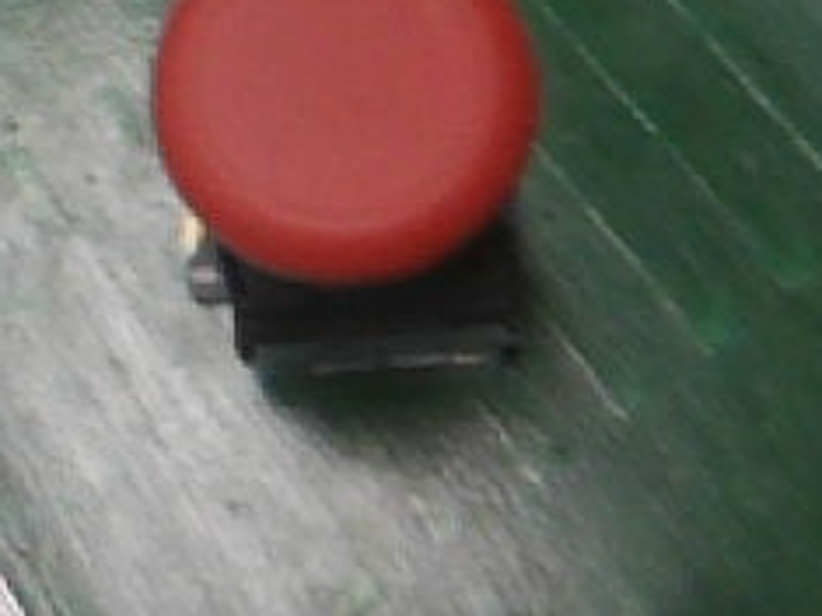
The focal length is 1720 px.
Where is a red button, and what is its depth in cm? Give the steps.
Position in the image: (348, 68)
Edges: (155, 96), (536, 96)
Size in pixels = 536 − 155 = 381 px
Actual size ≈ 3.4 cm
Distance from the camera = focal length × actual size ÷ size in pixels = 1720 × 3.4 ÷ 381 = 15.3 cm
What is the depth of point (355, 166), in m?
0.148
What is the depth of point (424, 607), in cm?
22.2
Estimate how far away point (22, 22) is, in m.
0.249
